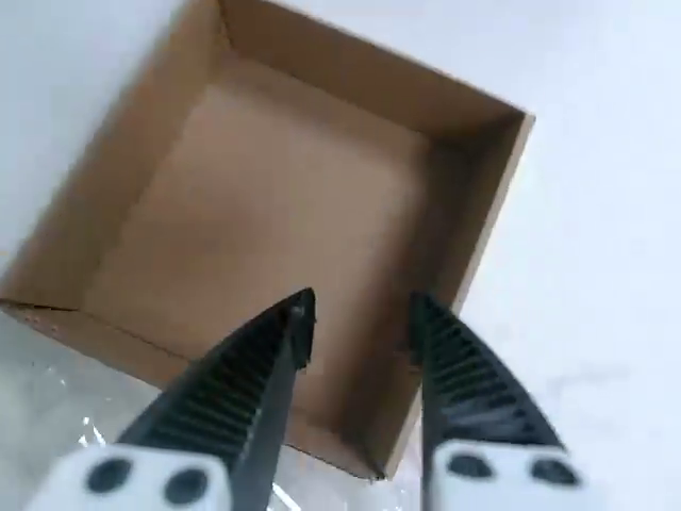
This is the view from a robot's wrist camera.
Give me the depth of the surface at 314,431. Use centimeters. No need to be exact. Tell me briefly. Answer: The distance between the lens and the surface at 314,431 is 20 centimetres.
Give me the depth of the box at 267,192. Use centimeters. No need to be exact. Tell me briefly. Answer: The distance between the lens and the box at 267,192 is 24 centimetres.
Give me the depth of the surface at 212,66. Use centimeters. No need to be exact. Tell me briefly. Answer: The distance between the lens and the surface at 212,66 is 25 centimetres.
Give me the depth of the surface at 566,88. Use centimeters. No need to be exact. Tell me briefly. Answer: The distance between the lens and the surface at 566,88 is 27 centimetres.
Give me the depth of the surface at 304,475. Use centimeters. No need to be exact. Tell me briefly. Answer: The distance between the lens and the surface at 304,475 is 21 centimetres.
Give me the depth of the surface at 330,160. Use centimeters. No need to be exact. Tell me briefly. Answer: The distance between the lens and the surface at 330,160 is 25 centimetres.
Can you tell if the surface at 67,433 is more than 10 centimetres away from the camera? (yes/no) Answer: yes
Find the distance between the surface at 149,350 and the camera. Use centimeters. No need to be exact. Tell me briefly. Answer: The surface at 149,350 has a depth from the camera of 21 centimetres.
